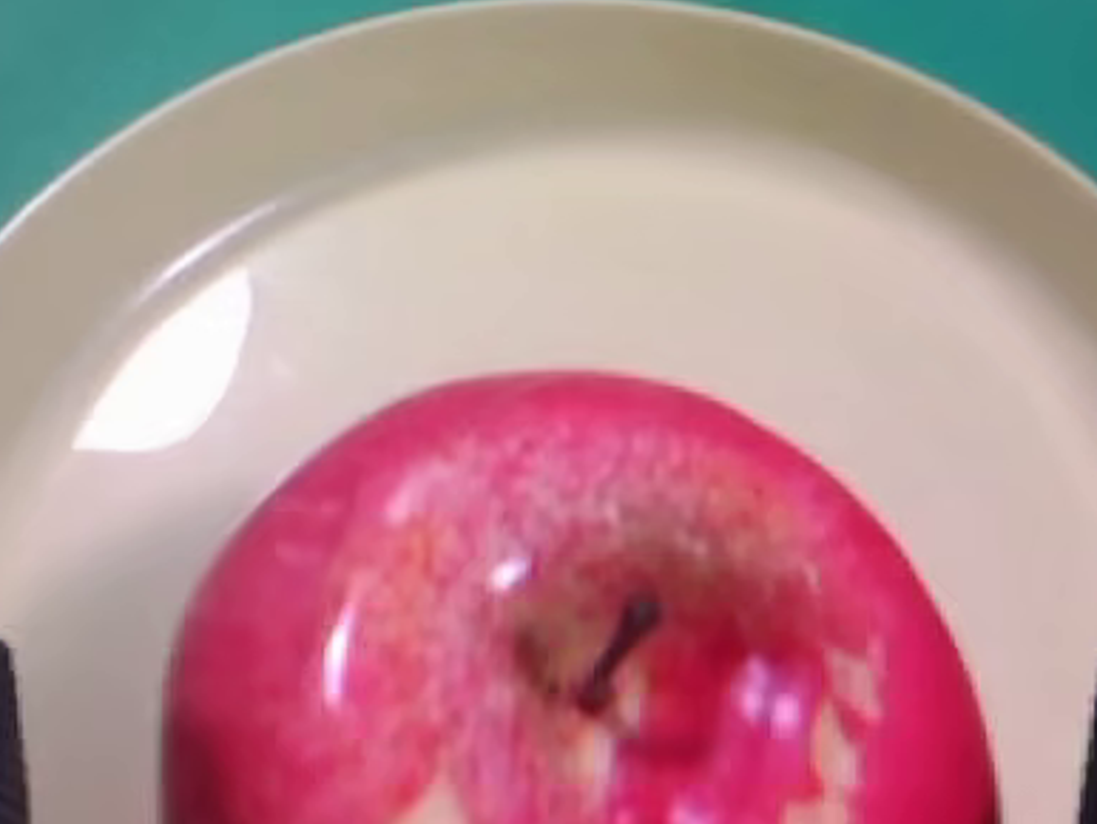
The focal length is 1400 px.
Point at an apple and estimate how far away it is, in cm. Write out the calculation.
Position in the image: (578, 731)
Edge pixels: (166, 714), (979, 714)
Size in the image = 979 - 166 = 813 px
Real size: about 6.6 cm
Depth = focal length * real size / size in the image = 1400 * 6.6 / 813 = 11.4 cm
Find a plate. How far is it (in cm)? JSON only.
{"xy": [734, 206], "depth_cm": 21.5}
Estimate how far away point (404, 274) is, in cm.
20.7
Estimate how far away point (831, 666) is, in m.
0.109
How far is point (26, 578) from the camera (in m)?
0.180
